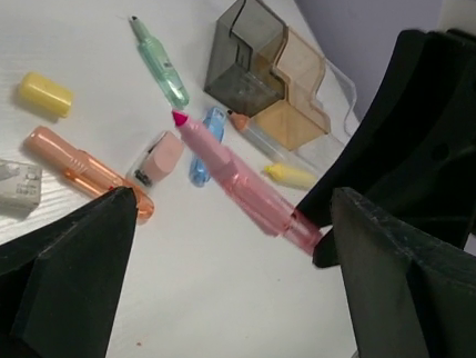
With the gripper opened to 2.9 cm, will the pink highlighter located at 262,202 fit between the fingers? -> yes
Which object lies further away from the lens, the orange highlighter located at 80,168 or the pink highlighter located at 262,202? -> It would be the orange highlighter.
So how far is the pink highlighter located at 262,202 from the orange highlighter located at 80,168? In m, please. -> It's about 0.213 m.
